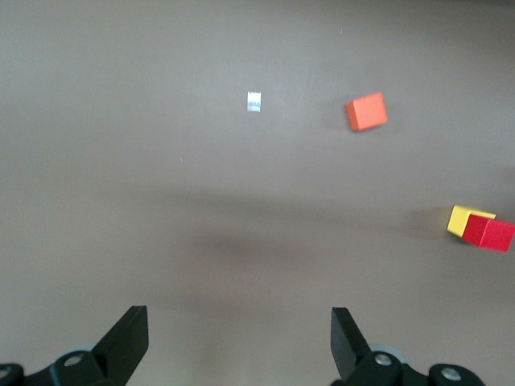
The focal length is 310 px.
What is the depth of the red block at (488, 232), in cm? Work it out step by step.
Real span: about 5.0 cm
Opposite edges: (484, 247), (492, 219)
Span in pixels = sqrt((492 - 484)^2 + (247 - 219)^2) = 29 px
Distance from the camera = focal length * real span / span in pixels = 310 * 5.0 / 29 = 53.4 cm
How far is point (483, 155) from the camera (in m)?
0.569
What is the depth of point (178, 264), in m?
0.624
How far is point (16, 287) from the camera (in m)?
0.641
